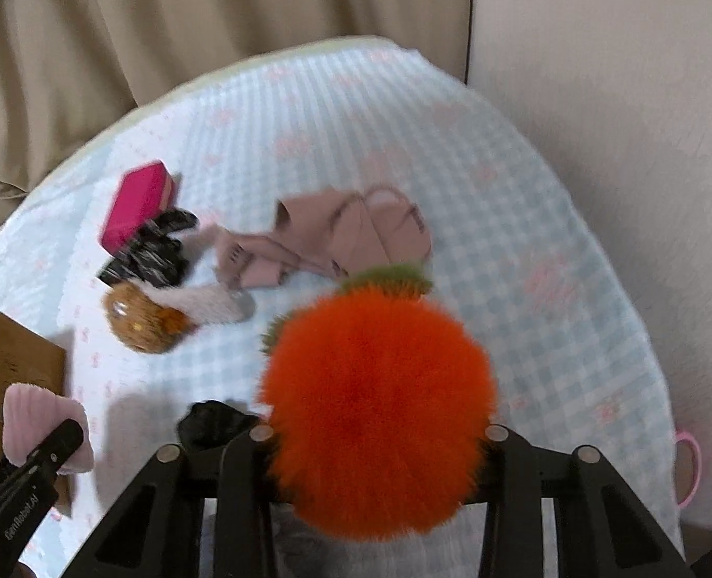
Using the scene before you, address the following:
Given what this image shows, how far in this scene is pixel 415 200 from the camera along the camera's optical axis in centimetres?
24.7

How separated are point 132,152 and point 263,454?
528 millimetres

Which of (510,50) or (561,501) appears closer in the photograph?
(561,501)

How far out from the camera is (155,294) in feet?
0.648

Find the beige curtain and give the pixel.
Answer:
(193, 16)

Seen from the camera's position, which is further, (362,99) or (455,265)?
(362,99)

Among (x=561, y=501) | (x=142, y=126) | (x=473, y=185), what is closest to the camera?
(x=561, y=501)

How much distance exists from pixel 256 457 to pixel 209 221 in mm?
255

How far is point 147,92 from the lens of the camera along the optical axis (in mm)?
505

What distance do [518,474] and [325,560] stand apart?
0.146 meters

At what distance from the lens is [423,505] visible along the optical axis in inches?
2.36

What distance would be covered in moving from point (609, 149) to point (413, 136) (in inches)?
10.03

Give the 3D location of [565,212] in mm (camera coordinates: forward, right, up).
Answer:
(217, 172, 64)

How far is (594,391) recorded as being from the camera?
155 mm

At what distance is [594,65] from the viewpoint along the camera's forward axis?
24.0 centimetres

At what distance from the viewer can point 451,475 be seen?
6.4 centimetres

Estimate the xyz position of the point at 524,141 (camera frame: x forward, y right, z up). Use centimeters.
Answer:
(26.7, 16.9, 15.1)

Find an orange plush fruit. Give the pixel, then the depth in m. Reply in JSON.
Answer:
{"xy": [375, 405], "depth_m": 0.073}

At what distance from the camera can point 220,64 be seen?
51.4 cm
